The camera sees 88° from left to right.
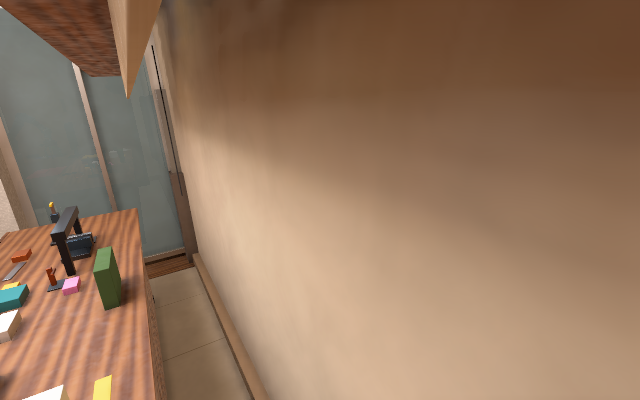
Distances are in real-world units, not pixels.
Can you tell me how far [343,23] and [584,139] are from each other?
358 millimetres

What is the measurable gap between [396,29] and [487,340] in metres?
0.381

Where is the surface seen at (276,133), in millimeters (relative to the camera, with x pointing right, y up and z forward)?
(-106, 162, 803)

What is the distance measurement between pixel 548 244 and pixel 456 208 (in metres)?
0.099

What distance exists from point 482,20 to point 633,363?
1.025 feet

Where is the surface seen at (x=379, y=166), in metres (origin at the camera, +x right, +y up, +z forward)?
(0.087, 0.049, 0.482)

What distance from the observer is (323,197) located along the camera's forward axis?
0.656 meters

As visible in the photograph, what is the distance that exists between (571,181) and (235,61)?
92.0cm

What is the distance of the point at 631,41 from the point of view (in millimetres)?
221

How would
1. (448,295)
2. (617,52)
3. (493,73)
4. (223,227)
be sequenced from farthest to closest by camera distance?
(223,227)
(448,295)
(493,73)
(617,52)

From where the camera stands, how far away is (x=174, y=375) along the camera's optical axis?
1.832 metres

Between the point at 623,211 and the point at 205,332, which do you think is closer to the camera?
the point at 623,211

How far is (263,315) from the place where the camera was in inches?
51.90

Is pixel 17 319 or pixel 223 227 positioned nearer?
pixel 17 319

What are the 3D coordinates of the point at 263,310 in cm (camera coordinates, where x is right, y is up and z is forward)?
(-22.3, -43.6, 130.1)

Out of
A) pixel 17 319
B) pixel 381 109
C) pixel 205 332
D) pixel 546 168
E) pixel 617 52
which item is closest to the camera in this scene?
pixel 617 52

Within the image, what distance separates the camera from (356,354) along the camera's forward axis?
0.671 metres

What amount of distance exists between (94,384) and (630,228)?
114.9cm

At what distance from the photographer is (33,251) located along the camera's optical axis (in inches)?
68.53

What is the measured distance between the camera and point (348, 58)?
49.3 centimetres

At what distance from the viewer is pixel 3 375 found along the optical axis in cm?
93.1

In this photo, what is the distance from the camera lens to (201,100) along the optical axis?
4.987 feet

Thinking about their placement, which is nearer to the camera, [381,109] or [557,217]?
[557,217]
